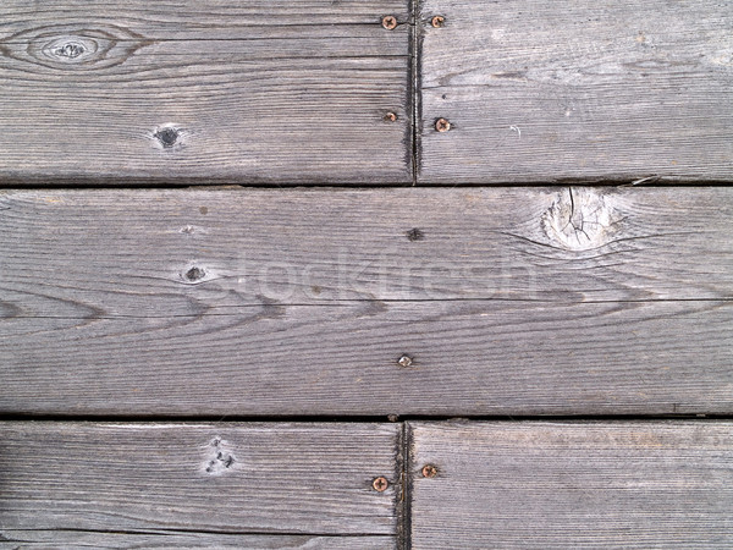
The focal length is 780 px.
The depth of the wood knot at pixel (580, 220) is 0.492 m.
The span of the wood knot at pixel (580, 220) from edge to edge is 0.050 m.
